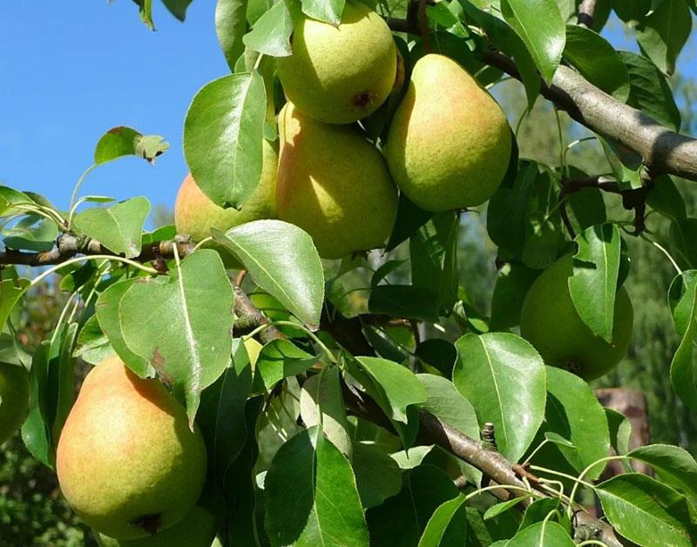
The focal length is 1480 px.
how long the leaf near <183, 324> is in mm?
Somewhere around 78 millimetres.

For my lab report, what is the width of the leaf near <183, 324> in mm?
It measures about 51 millimetres.

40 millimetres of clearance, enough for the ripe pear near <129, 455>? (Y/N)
N.

